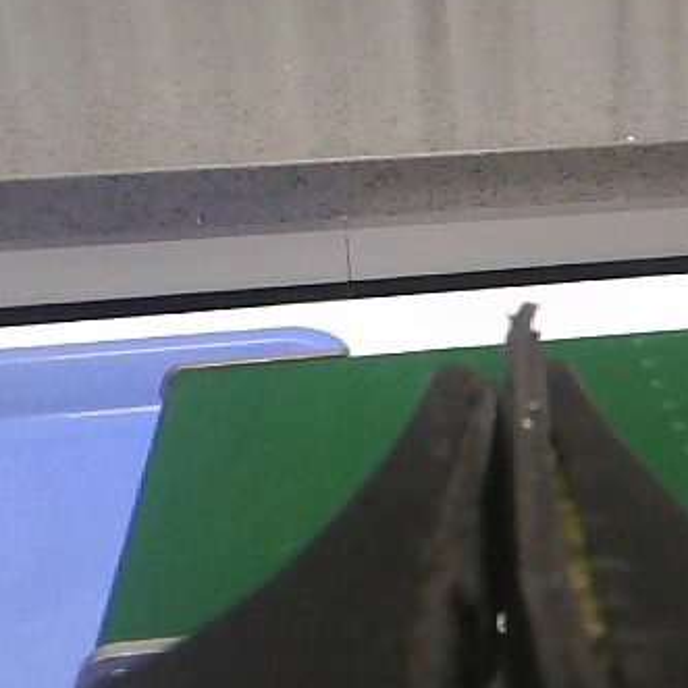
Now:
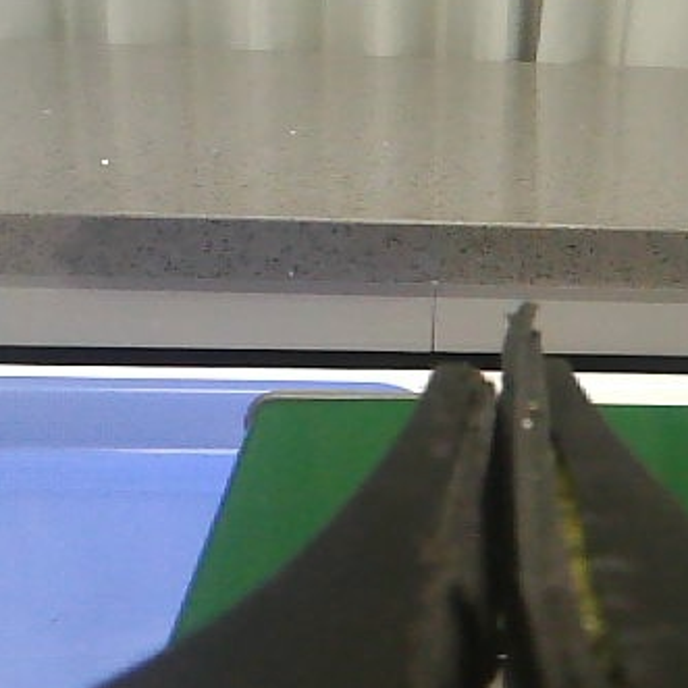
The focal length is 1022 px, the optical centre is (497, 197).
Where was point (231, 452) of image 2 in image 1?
[148, 415]
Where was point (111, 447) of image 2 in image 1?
[32, 416]
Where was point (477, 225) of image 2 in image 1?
[379, 158]
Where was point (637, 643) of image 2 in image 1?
on the gripper
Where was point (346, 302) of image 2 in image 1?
[256, 243]
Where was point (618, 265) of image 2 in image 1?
[523, 184]
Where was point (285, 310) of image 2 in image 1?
[196, 256]
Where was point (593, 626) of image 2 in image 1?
on the gripper
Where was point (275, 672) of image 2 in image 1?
on the gripper
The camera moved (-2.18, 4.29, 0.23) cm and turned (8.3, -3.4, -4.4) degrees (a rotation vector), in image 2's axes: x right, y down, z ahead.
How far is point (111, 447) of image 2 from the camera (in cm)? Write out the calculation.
Match in image 1: (32, 416)
Lens distortion: small
With the camera's turn undone = (32, 416) rotated by (-8.3, 3.4, 4.4) degrees = (65, 534)
Disparity in y = 534 − 447 = 87 px
Pixels from centre = 534 − 197 = 337 px
Depth = (focal length × move down − pixels from centre × move ahead) / disparity = (1022 × 4.29 − 337 × 0.23) / 87 = (4384.38 − 77.51) / 87 = 4306.87 / 87 = 49.5 cm
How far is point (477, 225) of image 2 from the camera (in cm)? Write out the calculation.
Match in image 1: (379, 158)
Lens distortion: small
With the camera's turn undone = (379, 158) rotated by (-8.3, 3.4, 4.4) degrees = (437, 300)
Disparity in y = 300 − 225 = 75 px
Pixels from centre = 300 − 197 = 103 px
Depth = (focal length × move down − pixels from centre × move ahead) / disparity = (1022 × 4.29 − 103 × 0.23) / 75 = (4384.38 − 23.69) / 75 = 4360.69 / 75 = 58.1 cm
